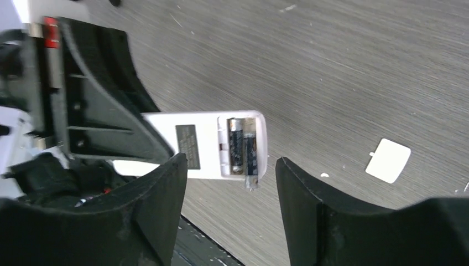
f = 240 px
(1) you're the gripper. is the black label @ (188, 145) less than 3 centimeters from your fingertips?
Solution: no
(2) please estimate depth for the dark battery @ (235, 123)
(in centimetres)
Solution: 17.6 centimeters
